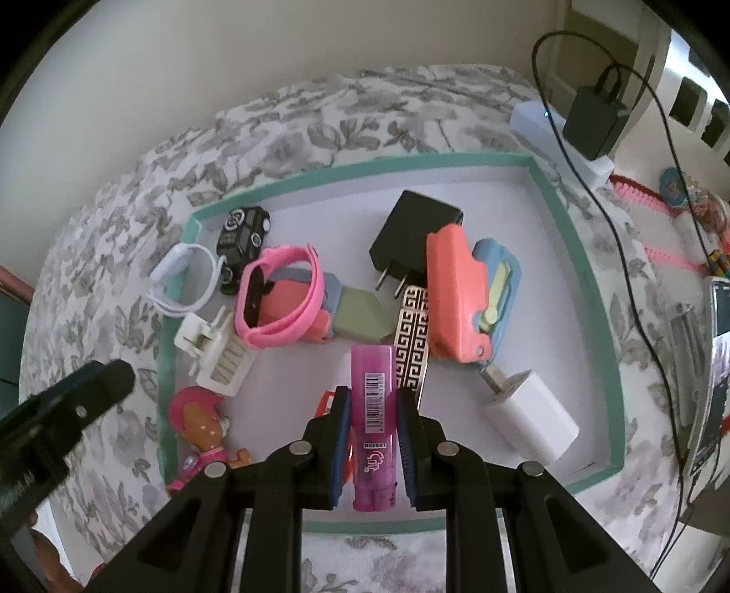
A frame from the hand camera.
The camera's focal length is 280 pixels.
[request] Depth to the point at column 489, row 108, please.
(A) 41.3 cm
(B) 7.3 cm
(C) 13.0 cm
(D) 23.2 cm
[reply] D
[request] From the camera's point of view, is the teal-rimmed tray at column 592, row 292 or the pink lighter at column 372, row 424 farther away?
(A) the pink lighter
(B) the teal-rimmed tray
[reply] B
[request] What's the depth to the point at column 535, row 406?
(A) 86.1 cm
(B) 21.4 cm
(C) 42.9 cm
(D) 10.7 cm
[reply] D
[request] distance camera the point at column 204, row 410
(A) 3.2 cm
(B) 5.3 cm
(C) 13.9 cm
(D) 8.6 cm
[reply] C
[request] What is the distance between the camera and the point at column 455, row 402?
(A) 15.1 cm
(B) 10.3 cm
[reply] A
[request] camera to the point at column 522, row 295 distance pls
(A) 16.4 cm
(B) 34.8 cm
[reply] A
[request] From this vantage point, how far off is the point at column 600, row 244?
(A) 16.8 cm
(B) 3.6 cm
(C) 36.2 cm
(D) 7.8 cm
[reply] A
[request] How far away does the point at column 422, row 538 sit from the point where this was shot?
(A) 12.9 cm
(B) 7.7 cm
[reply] A
